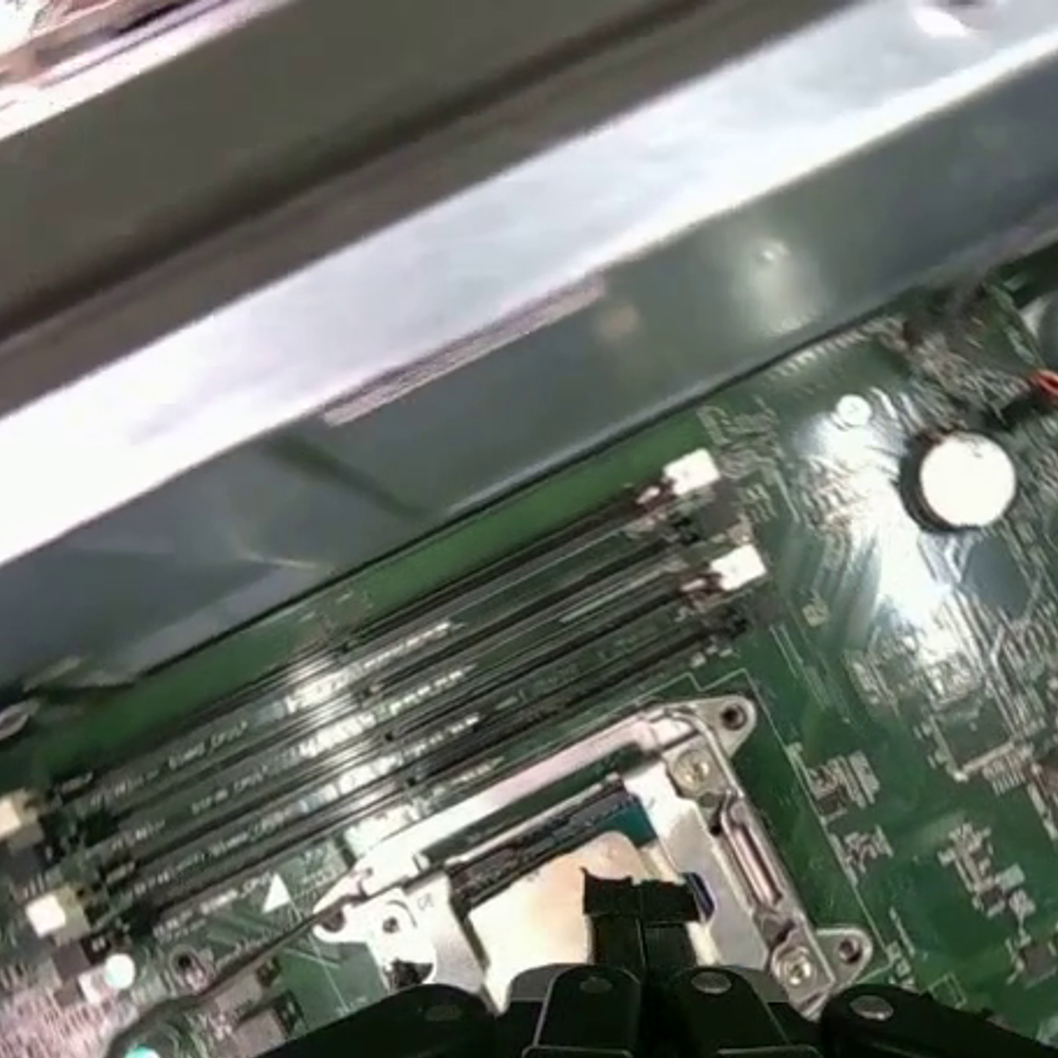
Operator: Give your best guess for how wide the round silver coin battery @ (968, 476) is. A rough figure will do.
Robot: 2 cm.
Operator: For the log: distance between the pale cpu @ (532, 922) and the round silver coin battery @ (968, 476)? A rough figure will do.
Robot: 13 cm.
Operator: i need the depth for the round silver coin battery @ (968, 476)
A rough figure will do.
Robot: 20 cm.
